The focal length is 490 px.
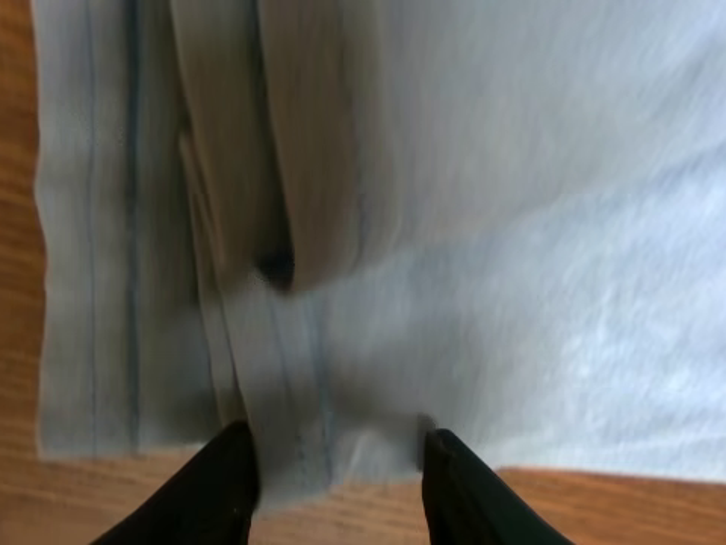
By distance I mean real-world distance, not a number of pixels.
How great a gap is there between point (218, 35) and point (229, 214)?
0.095ft

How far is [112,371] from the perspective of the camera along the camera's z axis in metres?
0.096

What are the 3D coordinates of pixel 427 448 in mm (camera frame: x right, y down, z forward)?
(13, 35, 99)

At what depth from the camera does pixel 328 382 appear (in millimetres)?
101

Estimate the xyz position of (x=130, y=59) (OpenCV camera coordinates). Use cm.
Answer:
(-3.8, -3.5, 7.8)

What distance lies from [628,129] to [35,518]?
0.149m

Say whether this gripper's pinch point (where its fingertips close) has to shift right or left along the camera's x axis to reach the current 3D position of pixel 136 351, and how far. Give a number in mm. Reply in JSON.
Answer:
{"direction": "left", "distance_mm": 40}

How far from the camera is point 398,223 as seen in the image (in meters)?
0.091

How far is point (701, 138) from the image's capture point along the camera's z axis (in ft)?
0.306

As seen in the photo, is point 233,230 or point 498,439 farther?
point 498,439

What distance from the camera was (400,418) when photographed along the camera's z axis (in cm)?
10.6

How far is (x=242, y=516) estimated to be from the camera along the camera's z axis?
8.4 cm

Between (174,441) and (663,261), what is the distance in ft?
0.350

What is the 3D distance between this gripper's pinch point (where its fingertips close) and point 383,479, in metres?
0.024

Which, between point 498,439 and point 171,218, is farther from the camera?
point 498,439

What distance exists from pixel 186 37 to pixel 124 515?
103mm

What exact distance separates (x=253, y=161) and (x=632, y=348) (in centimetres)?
8.6

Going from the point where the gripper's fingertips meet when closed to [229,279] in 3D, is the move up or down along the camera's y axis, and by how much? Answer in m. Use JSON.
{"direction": "up", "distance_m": 0.033}

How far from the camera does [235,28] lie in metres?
0.078

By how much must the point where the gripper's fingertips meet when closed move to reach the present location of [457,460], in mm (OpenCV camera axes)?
(19, -4, -17)

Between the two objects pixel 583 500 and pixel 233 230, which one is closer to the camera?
pixel 233 230

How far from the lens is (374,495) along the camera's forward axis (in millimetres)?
115

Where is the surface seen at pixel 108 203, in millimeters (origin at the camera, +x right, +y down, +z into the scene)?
(-45, -12, 85)

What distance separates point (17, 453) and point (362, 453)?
75 millimetres

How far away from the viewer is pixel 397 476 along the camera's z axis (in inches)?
4.43
